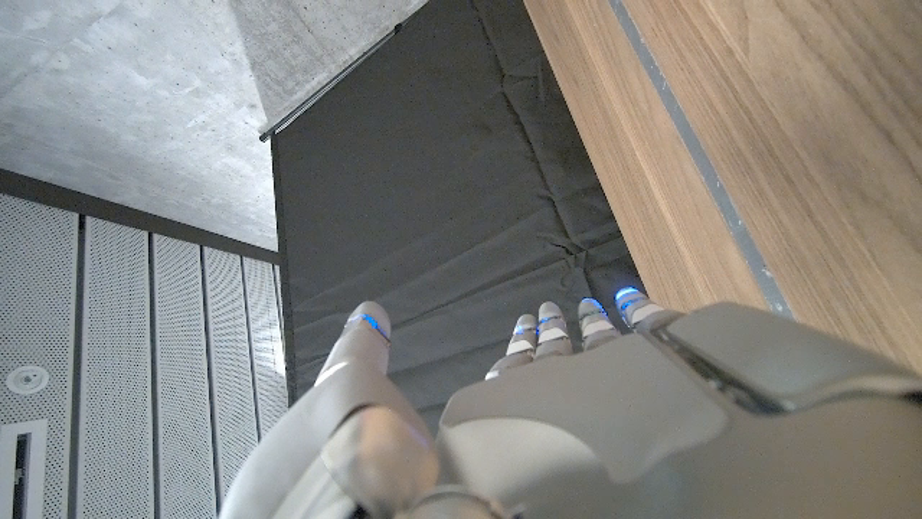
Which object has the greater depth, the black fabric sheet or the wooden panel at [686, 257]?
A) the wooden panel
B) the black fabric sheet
B) the black fabric sheet
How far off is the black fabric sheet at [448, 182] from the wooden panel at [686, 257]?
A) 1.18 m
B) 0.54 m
B) 0.54 m
